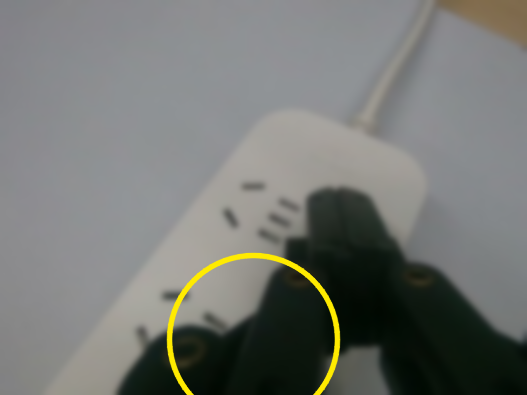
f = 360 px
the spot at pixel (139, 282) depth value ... 10.5 cm
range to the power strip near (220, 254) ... 10.6 cm
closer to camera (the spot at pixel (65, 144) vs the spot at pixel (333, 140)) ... the spot at pixel (333, 140)
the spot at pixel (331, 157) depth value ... 12.1 cm
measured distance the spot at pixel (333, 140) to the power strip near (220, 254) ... 5.6 cm
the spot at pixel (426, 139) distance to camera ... 16.1 cm
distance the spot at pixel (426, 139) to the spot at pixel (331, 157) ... 6.7 cm
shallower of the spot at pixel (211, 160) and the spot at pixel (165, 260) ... the spot at pixel (165, 260)
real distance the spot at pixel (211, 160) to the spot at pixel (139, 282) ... 7.1 cm
